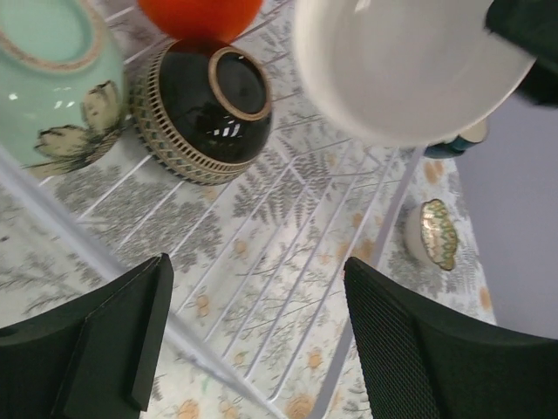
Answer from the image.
**The pale green bowl located at x=37, y=78 — depth in m?**
0.174

**Pixel x=302, y=215 — depth in m?**
0.396

**Pixel x=409, y=389 — depth in m?**
0.084

**Pixel x=7, y=117 — depth in m?**
0.175

**Pixel x=305, y=384 — depth in m?**
0.346

